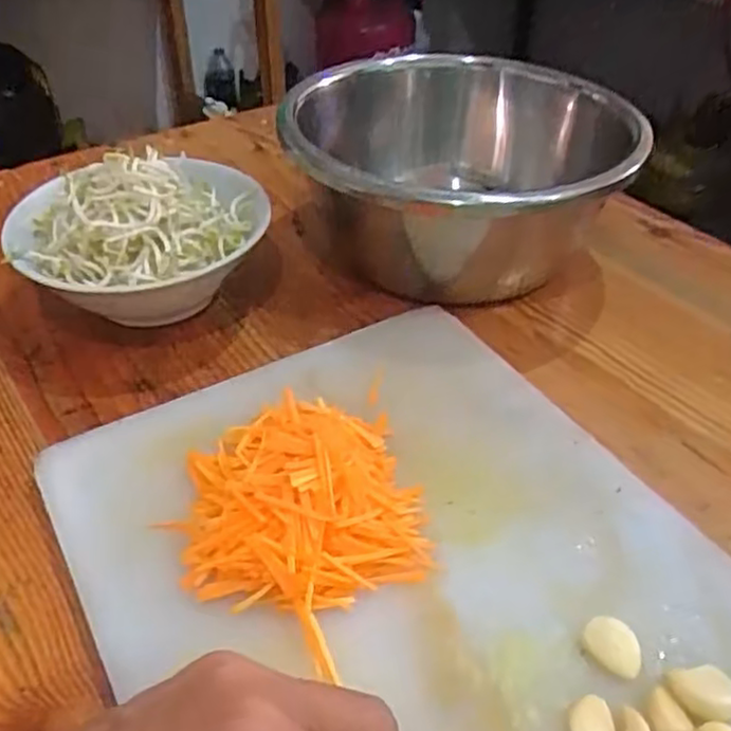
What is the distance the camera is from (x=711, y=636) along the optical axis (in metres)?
0.283

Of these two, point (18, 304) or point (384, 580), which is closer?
point (384, 580)

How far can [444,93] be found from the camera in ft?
1.828

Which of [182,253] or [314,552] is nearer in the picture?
[314,552]

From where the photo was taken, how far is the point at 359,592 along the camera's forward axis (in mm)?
301

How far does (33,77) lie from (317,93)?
1.433 metres

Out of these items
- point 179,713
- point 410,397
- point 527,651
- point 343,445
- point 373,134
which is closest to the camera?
point 179,713

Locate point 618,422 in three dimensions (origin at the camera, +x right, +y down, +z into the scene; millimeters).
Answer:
(135, 31, 393)

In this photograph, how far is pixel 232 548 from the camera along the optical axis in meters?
0.301

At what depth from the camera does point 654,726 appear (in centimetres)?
25.9

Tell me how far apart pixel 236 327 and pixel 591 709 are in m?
0.289

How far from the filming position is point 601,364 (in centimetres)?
42.5

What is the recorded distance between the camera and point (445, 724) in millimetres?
266

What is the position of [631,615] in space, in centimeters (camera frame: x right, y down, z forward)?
(10.6, 9.9, 29.1)

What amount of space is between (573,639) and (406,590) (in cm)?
6.8

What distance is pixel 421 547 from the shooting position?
12.57 inches

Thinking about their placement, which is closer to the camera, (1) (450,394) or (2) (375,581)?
(2) (375,581)

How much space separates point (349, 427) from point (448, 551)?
0.233 feet

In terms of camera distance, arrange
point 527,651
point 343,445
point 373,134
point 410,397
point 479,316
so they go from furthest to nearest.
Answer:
point 373,134 > point 479,316 > point 410,397 > point 343,445 > point 527,651

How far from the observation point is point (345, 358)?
0.415m

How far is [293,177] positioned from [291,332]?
213 mm

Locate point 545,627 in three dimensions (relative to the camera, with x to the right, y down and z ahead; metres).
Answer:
(0.072, 0.105, 0.291)

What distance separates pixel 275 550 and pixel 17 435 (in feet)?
0.590
